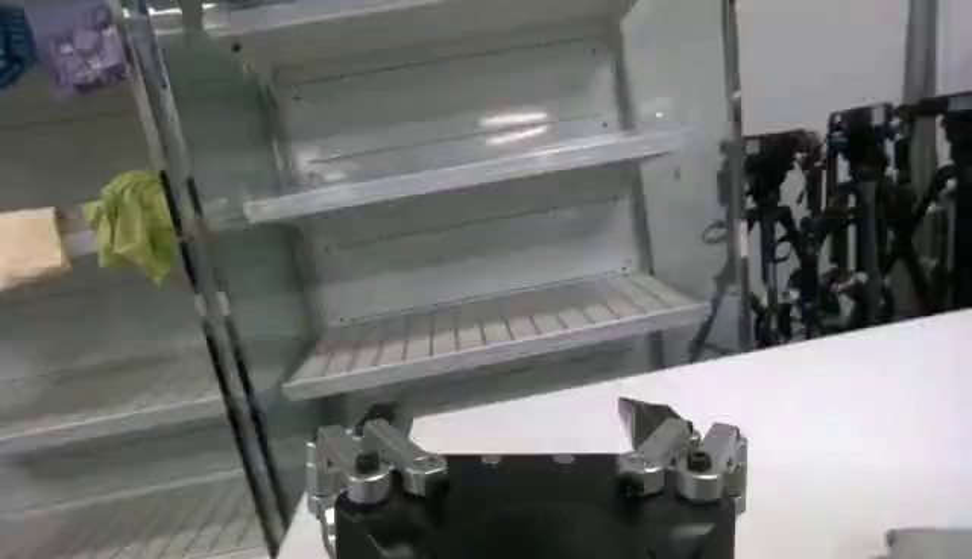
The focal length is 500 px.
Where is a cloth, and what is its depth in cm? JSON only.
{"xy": [129, 221], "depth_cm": 88.1}
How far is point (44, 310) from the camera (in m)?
1.258
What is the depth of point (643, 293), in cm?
117.4
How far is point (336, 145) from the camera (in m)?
1.229
